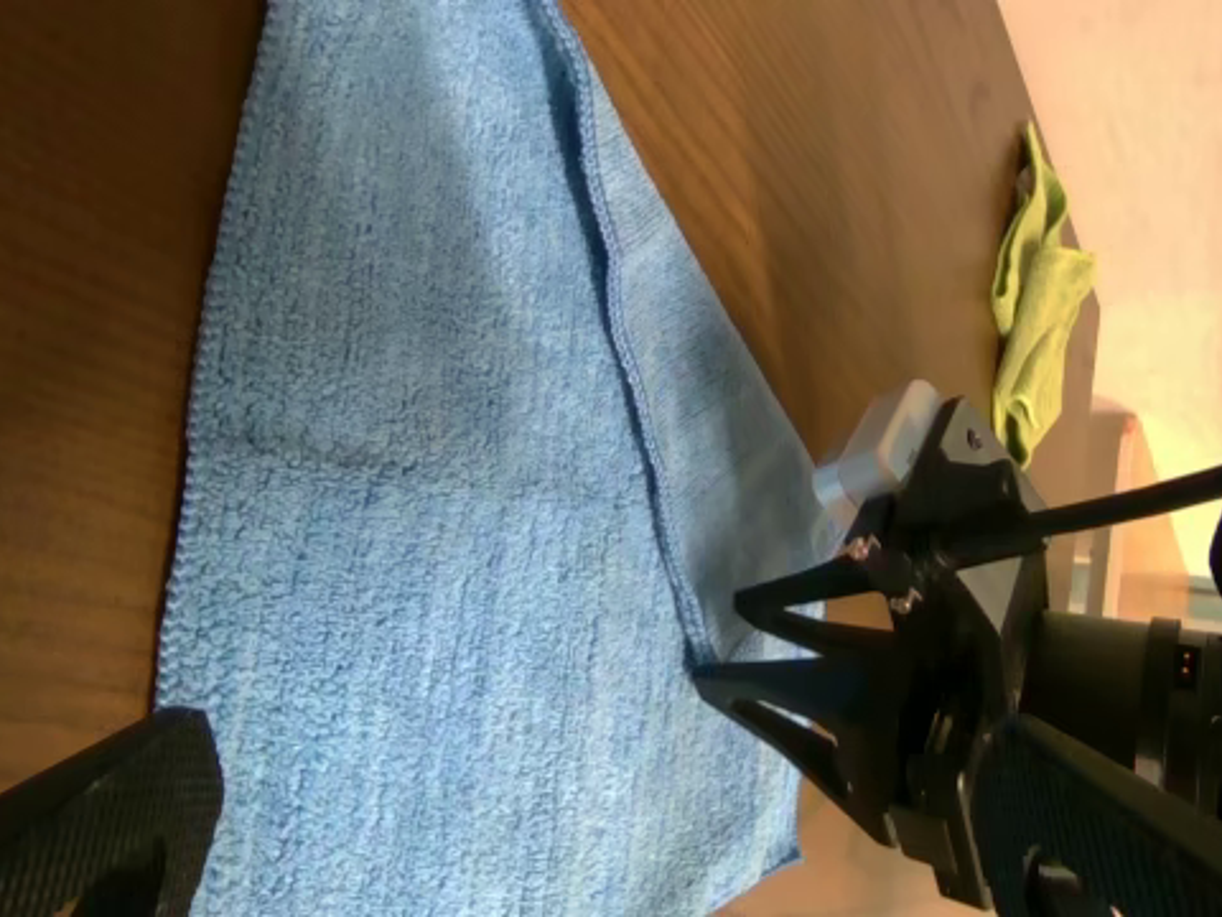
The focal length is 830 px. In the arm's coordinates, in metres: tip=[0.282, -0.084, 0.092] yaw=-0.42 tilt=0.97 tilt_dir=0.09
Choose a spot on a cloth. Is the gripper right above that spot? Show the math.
Cloth: pixel (495, 495)
Spot straight below the gripper: (160, 615)
Error right in the picture ≈ 0.087 m
Error up in the picture ≈ 0.019 m
Picture right, in the arm's axes = (cos(yaw), sin(yaw)) = (cos(-0.42), sin(-0.42)) = (0.913, -0.408)
Picture up, in the arm's axes = (-sin(yaw), cos(yaw)) = (0.408, 0.913)
Move = error right * picture right + error up * picture up = 0.087 * (0.913, -0.408) + 0.019 * (0.408, 0.913) = (0.087, -0.018) m
Goal = tip + move = (0.282, -0.084) + (0.087, -0.018) = (0.369, -0.102) m
Distance to move = sqrt(0.087^2 + (-0.018)^2) = 0.089 m
Lined up (within 0.02 m)? 0.089 >= 0.02, so no
